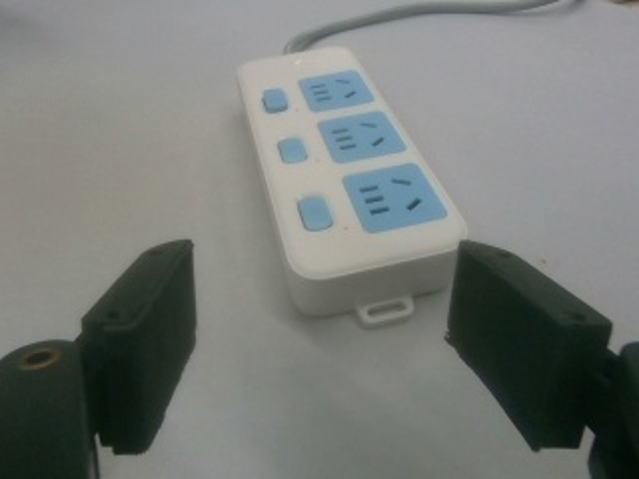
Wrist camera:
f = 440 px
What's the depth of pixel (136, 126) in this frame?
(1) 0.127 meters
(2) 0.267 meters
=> (2) 0.267 meters
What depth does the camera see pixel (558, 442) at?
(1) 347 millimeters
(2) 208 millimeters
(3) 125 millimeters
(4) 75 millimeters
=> (4) 75 millimeters
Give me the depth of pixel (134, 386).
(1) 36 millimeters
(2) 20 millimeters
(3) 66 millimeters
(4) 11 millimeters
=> (3) 66 millimeters
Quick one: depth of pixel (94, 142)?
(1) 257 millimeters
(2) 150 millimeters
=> (1) 257 millimeters
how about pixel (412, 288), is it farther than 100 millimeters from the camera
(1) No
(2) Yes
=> (2) Yes
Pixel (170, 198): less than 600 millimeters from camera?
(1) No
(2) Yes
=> (2) Yes
